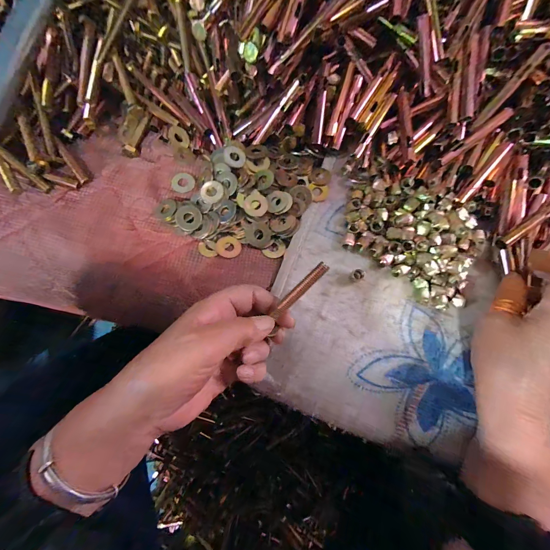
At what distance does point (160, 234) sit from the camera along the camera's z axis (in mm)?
277

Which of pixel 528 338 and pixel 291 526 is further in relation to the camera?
pixel 291 526

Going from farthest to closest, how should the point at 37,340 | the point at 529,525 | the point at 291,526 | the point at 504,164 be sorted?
the point at 291,526
the point at 37,340
the point at 504,164
the point at 529,525

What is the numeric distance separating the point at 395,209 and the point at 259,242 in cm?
14.3

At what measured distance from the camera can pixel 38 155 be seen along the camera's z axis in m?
0.282

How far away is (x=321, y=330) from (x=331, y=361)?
2.8 cm

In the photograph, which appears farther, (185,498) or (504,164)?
(185,498)

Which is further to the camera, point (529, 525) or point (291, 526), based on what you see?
point (291, 526)

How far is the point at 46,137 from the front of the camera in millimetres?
289

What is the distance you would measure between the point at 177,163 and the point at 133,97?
0.082 m

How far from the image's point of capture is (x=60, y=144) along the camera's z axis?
0.970 ft

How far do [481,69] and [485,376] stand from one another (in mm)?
304

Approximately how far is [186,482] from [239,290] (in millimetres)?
588

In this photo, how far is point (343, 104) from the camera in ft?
0.965

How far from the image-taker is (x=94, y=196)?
0.287 meters

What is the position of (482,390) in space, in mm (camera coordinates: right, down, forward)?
(163, 90, 211)

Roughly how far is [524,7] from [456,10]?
6.8cm

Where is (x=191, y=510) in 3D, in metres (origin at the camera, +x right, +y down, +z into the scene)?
(-0.168, 0.477, 0.564)

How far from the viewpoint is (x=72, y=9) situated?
0.305m

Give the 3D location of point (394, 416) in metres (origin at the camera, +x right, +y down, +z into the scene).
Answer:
(0.109, 0.128, 0.247)

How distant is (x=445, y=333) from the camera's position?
251mm

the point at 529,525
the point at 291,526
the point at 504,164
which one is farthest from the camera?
the point at 291,526

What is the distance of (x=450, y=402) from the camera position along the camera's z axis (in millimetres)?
241
